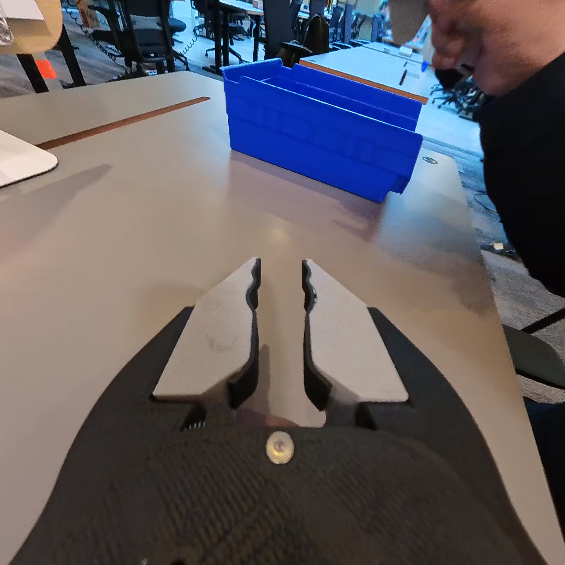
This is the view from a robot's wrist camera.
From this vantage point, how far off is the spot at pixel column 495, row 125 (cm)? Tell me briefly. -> The spot at pixel column 495, row 125 sits about 25.2 cm away.
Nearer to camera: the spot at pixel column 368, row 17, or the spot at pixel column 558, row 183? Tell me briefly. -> The spot at pixel column 558, row 183 is the nearer one.
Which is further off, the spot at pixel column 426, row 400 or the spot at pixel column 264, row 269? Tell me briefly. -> The spot at pixel column 264, row 269 is further.
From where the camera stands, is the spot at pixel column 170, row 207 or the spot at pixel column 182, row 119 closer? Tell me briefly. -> It's the spot at pixel column 170, row 207.
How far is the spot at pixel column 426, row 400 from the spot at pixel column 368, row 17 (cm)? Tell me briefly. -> Around 716.5 cm, point to point.
